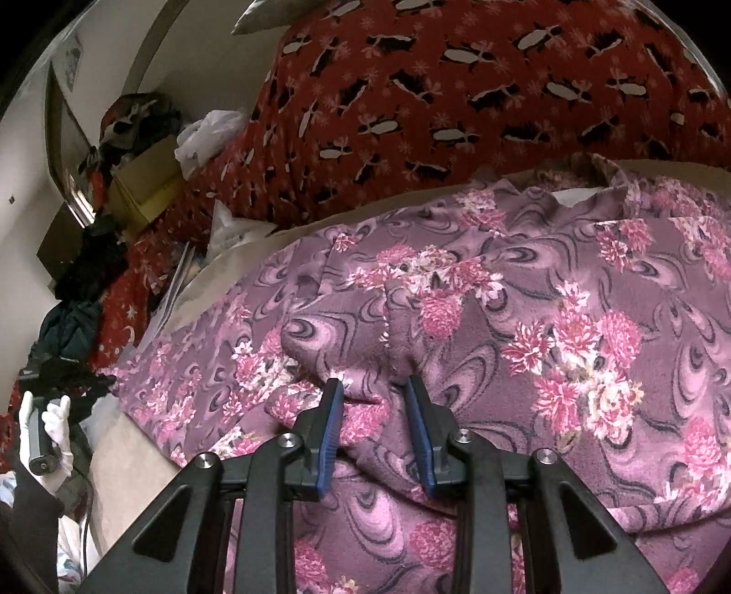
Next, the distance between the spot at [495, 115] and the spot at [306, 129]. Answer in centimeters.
23.6 centimeters
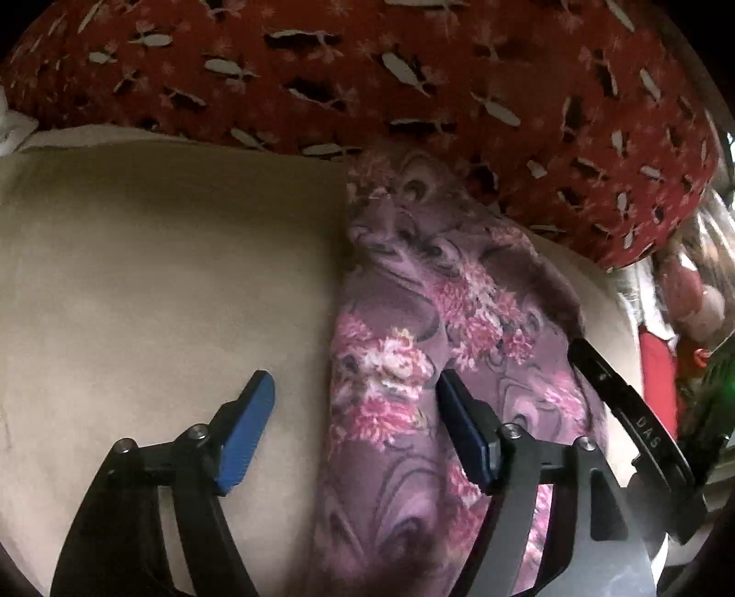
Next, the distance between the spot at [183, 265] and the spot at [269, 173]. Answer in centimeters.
8.0 centimeters
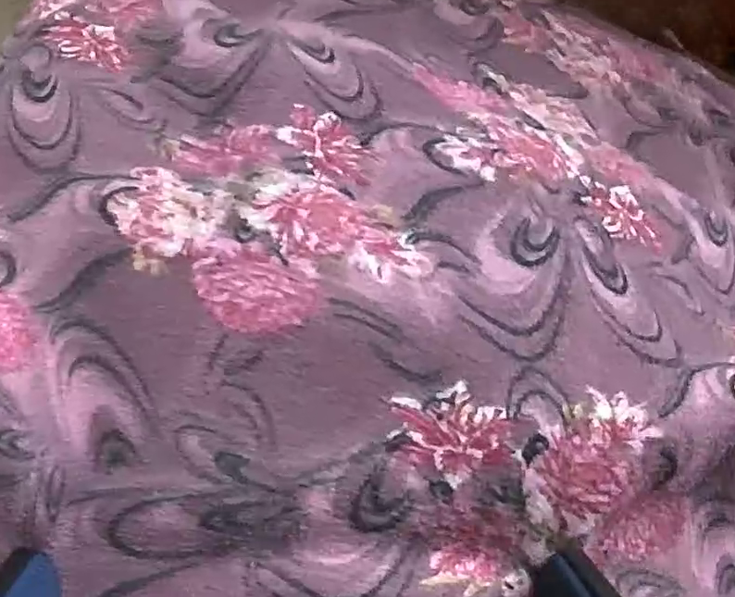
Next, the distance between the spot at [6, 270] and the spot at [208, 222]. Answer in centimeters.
4.5 centimeters
